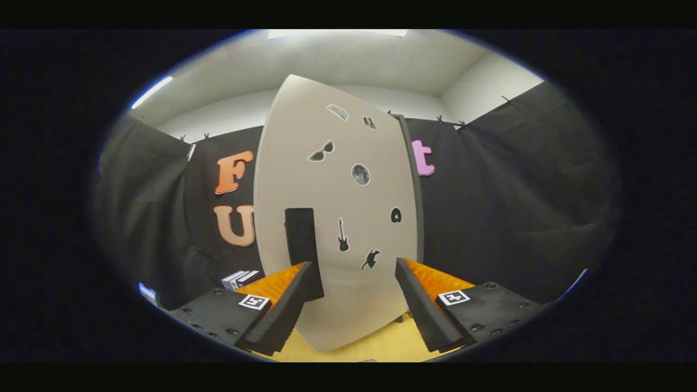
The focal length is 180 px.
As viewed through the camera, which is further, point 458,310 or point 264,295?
point 264,295

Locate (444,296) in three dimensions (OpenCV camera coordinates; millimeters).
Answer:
(49, 60, 70)

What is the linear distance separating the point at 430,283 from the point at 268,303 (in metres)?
0.100

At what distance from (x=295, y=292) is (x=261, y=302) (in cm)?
3.2

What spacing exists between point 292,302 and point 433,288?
88mm

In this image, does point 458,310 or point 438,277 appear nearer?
point 458,310

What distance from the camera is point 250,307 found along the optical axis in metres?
0.058

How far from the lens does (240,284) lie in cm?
46.1

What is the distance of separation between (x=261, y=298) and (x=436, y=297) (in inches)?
3.78

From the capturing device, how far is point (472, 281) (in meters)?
0.762

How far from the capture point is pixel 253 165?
85.2cm

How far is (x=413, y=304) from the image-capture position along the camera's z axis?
0.088 metres

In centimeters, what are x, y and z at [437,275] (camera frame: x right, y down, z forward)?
(6.0, 6.3, 10.4)

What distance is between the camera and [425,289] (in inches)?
3.44

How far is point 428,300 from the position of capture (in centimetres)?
7.4

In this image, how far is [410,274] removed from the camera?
11.2 centimetres

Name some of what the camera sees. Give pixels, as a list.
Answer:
- cabinet door (337, 218)
